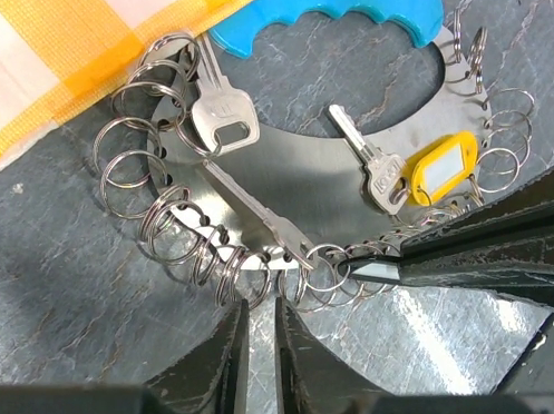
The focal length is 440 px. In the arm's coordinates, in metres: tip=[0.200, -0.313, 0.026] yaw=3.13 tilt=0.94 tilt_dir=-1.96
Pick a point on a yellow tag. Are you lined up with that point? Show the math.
Yellow tag: at (446, 166)
Going straight down, the gripper lands at: (242, 305)
Gap right in the picture: about 0.098 m
Gap up in the picture: about 0.058 m
Picture right, in the arm's axes = (cos(yaw), sin(yaw)) = (cos(3.13), sin(3.13)) = (-1.000, 0.012)
Picture up, in the arm's axes = (-sin(yaw), cos(yaw)) = (-0.012, -1.000)
Move = gap right * picture right + gap up * picture up = 0.098 * (-1.000, 0.012) + 0.058 * (-0.012, -1.000) = (-0.099, -0.057) m
Goal = tip + move = (0.200, -0.313) + (-0.099, -0.057) = (0.101, -0.370) m
Distance to move = sqrt((-0.099)^2 + (-0.057)^2) = 0.114 m
Lined up (within 0.02 m)? 0.114 >= 0.02, so no
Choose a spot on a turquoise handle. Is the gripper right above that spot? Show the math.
Turquoise handle: at (414, 9)
Going straight down, the gripper lands at: (242, 305)
Gap right in the picture: about 0.078 m
Gap up in the picture: about 0.124 m
Picture right, in the arm's axes = (cos(yaw), sin(yaw)) = (cos(3.13), sin(3.13)) = (-1.000, 0.012)
Picture up, in the arm's axes = (-sin(yaw), cos(yaw)) = (-0.012, -1.000)
Move = gap right * picture right + gap up * picture up = 0.078 * (-1.000, 0.012) + 0.124 * (-0.012, -1.000) = (-0.079, -0.123) m
Goal = tip + move = (0.200, -0.313) + (-0.079, -0.123) = (0.121, -0.436) m
Distance to move = sqrt((-0.079)^2 + (-0.123)^2) = 0.146 m
Lined up (within 0.02 m)? 0.146 >= 0.02, so no
